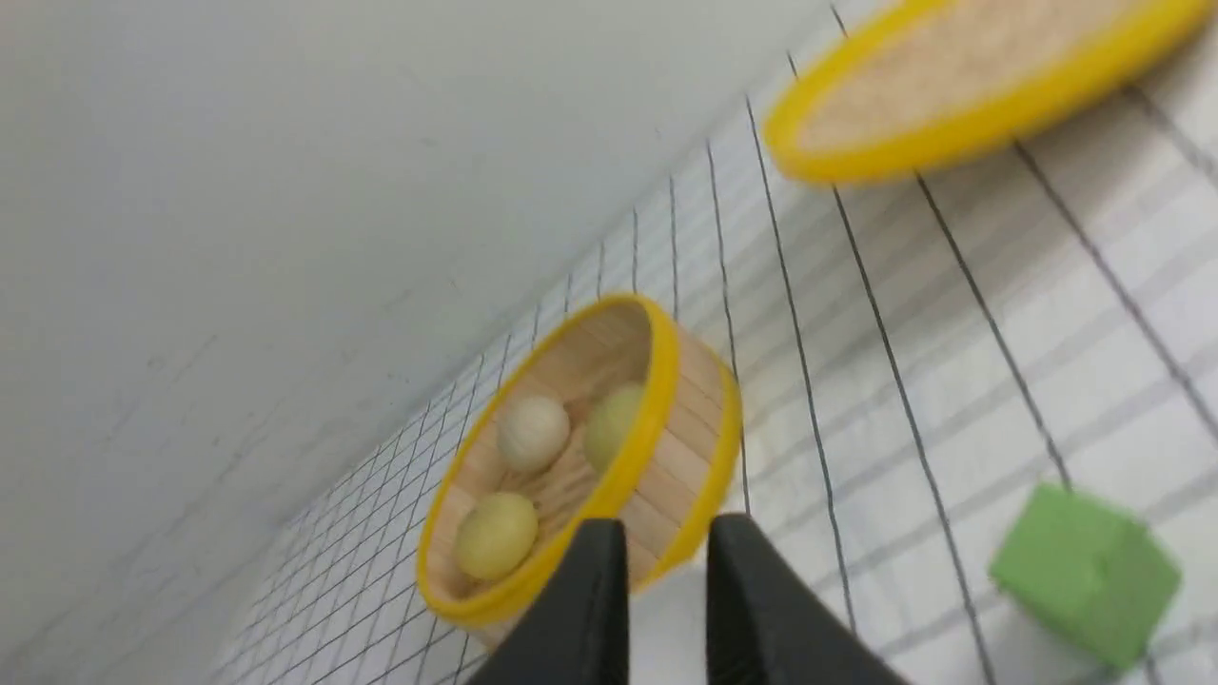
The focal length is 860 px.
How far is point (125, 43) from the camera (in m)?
0.75
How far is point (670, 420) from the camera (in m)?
0.45
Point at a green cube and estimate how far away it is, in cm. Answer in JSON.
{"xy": [1085, 569], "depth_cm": 25.2}
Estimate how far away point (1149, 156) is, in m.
0.37
